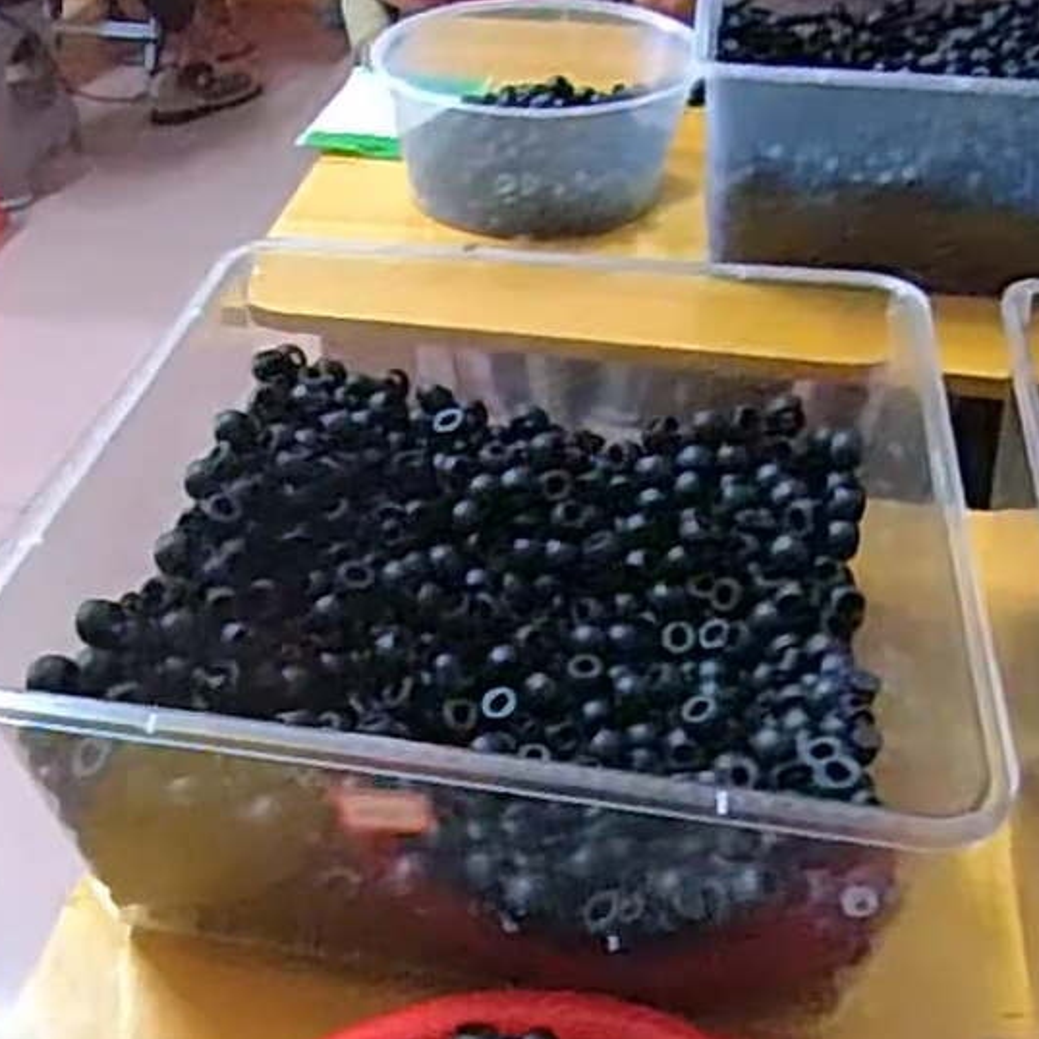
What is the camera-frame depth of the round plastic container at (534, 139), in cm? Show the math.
Opposite edges: (367, 61), (696, 61)
Real size across the line of sight ≈ 23.6 cm
Size in the image = 696 − 367 = 329 px
Focal length ≈ 1310 px
Depth = focal length × real size / size in the image = 1310 × 23.6 / 329 = 94.0 cm
